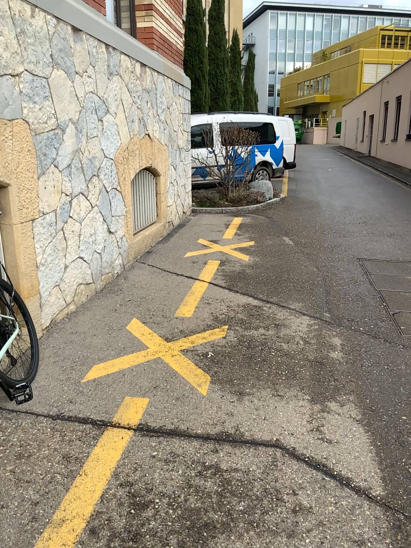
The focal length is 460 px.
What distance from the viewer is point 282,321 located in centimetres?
378

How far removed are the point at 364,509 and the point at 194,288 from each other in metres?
2.77

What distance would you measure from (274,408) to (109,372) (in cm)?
107

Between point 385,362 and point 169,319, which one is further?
point 169,319

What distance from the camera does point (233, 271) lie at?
4.97m

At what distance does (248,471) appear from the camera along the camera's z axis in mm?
2117

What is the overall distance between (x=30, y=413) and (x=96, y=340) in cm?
91

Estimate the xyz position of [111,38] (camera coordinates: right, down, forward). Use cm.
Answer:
(-91, -225, 447)

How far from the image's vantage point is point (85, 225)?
4.07m

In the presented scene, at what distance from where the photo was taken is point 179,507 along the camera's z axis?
1908 mm

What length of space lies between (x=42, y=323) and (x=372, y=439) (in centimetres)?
243

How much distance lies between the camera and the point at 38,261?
132 inches

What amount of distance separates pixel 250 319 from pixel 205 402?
4.19 feet

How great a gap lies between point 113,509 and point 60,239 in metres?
2.25

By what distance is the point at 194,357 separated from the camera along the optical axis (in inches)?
124

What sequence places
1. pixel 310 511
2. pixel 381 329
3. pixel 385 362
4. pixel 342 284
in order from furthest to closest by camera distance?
pixel 342 284, pixel 381 329, pixel 385 362, pixel 310 511

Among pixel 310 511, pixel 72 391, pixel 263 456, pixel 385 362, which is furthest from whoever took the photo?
pixel 385 362

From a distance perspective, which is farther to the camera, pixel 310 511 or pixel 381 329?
pixel 381 329

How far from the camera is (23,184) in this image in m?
3.09

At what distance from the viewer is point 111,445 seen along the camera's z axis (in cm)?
228

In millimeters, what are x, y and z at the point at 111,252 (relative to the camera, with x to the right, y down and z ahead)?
(-975, -161, 4762)

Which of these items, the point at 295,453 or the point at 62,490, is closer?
the point at 62,490

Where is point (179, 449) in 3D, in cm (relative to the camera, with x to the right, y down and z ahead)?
(-12, 90, 226)
